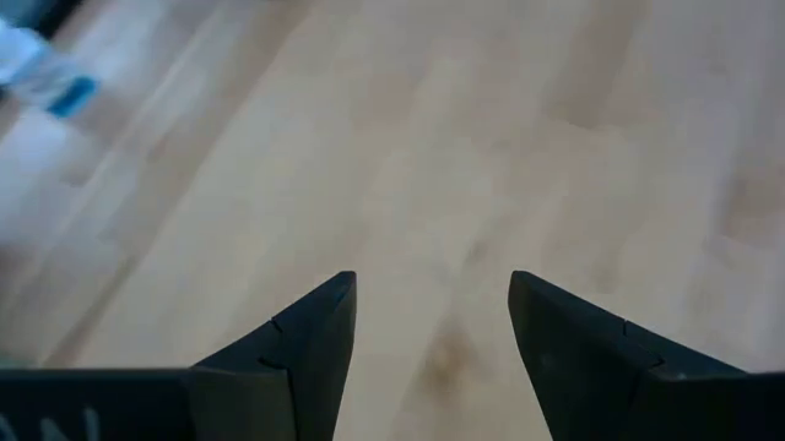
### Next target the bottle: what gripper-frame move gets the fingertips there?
12.4 in left; 2.3 in up; 10.3 in forward

